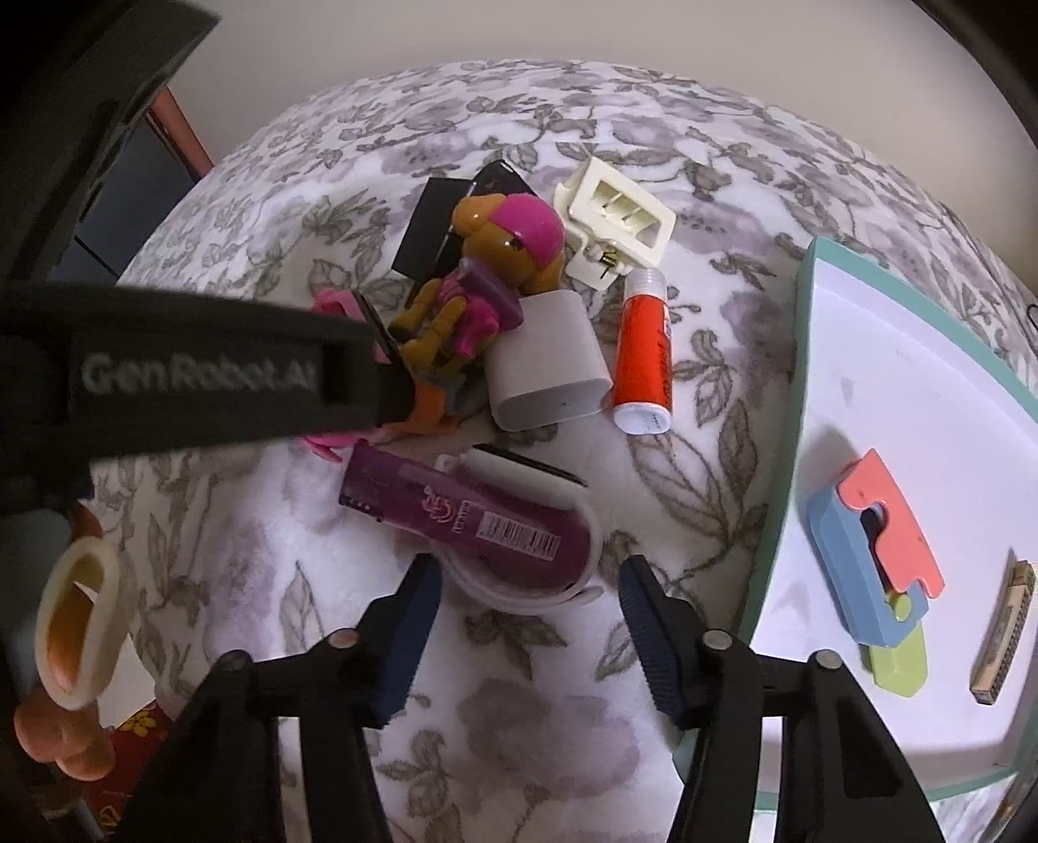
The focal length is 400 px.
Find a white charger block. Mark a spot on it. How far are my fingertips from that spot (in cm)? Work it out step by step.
Where the fingertips would meet: at (529, 567), depth ≈ 12.9 cm
White charger block: at (545, 370), depth ≈ 12.8 cm
Ahead = object depth - fingertip depth = 12.8 - 12.9 = -0.1 cm
Right of the fingertips ≈ 0.5 cm
Down from the fingertips ≈ -6.5 cm
Straight-line distance = √(ahead² + right² + down²) = √((-0.1)² + 0.5² + (-6.5)²) = 6.5 cm
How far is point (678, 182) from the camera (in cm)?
18.6
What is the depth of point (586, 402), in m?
0.139
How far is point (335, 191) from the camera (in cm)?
23.5
